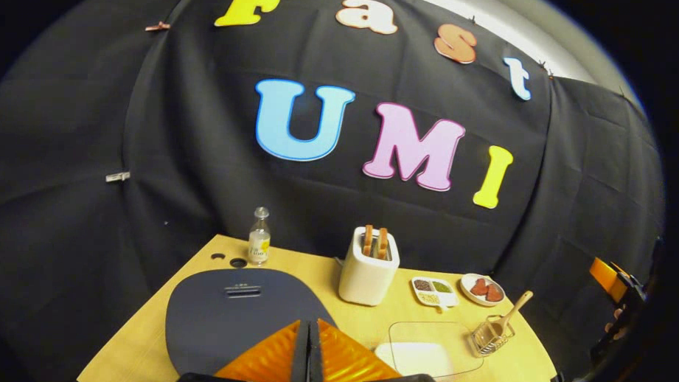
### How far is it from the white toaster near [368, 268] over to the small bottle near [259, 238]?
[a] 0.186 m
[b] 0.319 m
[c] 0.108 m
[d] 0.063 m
[b]

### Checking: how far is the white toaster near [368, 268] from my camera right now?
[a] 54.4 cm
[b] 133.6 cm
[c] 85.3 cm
[a]

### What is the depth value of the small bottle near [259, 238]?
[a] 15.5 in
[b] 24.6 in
[b]

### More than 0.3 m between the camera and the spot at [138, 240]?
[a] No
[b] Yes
[b]

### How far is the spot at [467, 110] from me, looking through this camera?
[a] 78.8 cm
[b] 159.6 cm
[a]

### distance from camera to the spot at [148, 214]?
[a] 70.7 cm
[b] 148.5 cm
[a]

